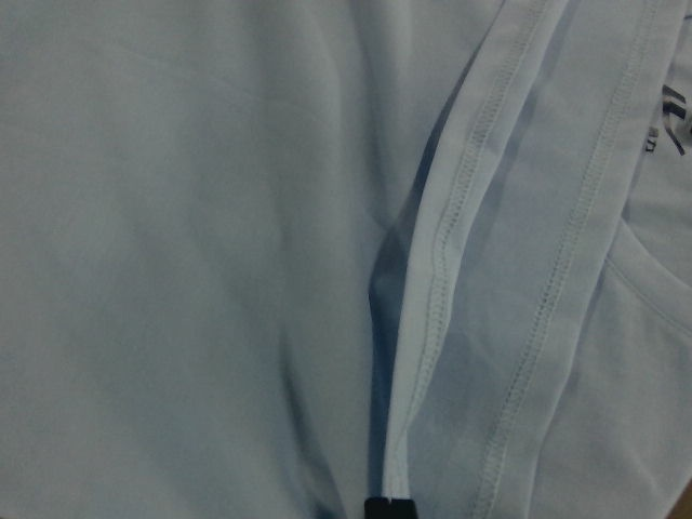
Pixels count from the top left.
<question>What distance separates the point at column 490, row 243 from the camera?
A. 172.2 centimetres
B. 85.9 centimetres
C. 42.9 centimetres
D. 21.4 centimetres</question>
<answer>D</answer>
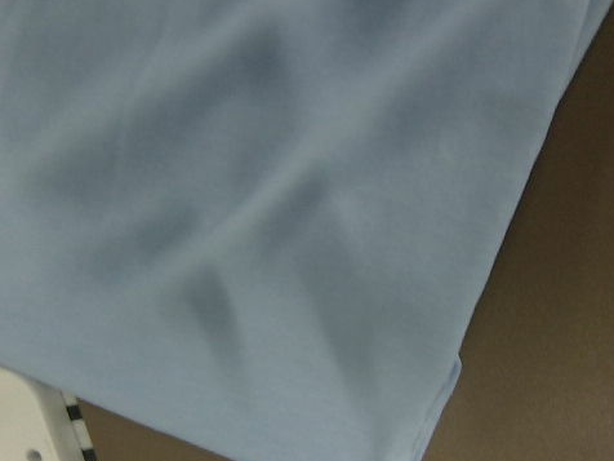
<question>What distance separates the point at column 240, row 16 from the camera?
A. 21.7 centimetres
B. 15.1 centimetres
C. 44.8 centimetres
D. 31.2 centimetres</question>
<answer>A</answer>
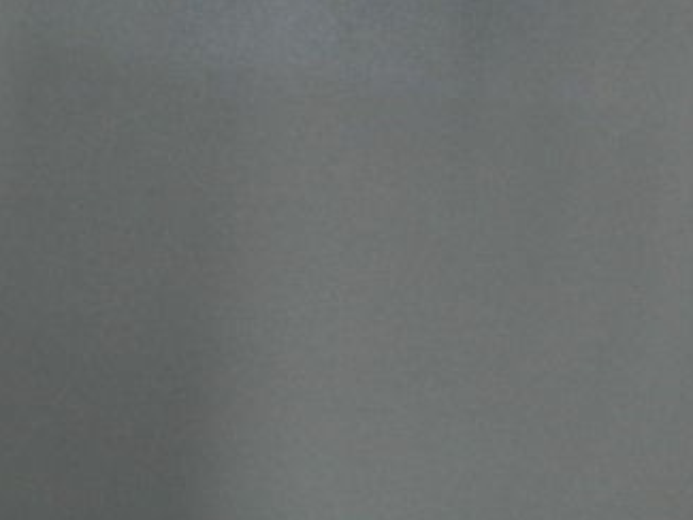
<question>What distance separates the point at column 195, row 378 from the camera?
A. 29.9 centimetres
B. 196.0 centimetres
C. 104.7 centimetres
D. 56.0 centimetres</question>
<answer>A</answer>
